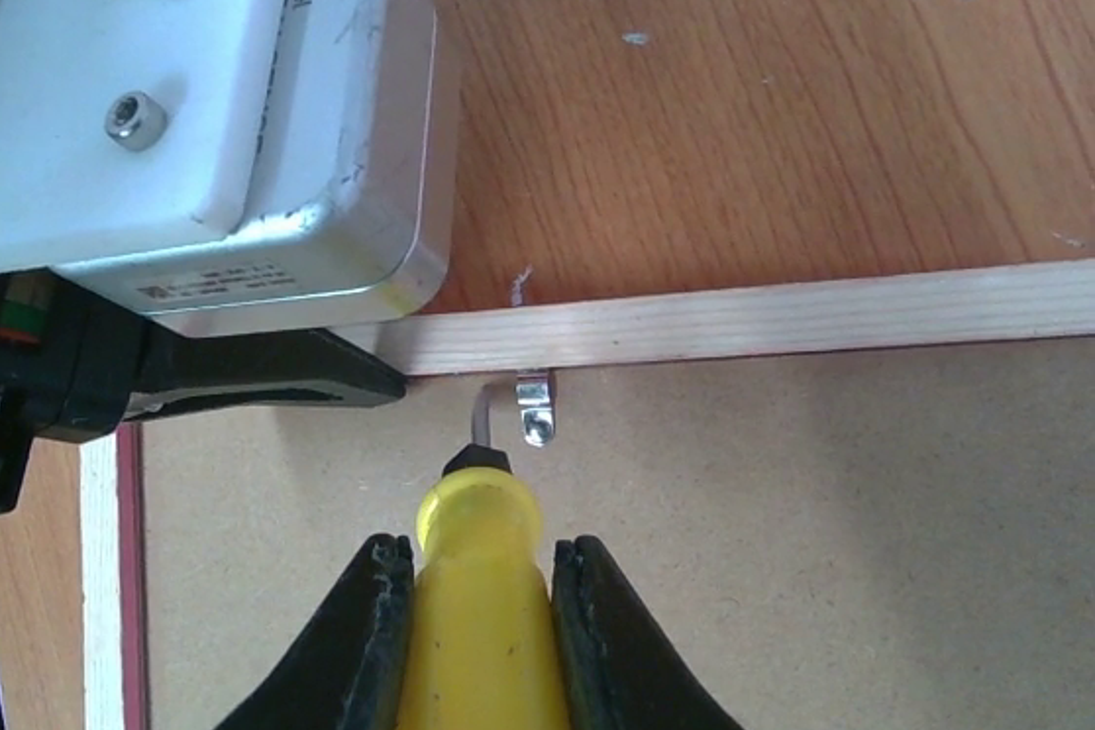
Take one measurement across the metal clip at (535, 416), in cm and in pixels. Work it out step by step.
True span: about 1.8 cm
Endpoints: (535, 371), (535, 446)
Span in pixels = 446 - 371 = 75 px
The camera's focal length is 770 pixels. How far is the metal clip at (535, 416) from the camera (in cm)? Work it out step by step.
Distance from the camera = focal length * true span / span in pixels = 770 * 1.8 / 75 = 18.5 cm
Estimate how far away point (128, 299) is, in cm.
8.8
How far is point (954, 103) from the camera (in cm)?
16.7
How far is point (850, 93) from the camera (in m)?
0.175
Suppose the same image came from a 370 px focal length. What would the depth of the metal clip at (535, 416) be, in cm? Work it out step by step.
Distance from the camera = focal length * true span / span in pixels = 370 * 1.8 / 75 = 8.9 cm
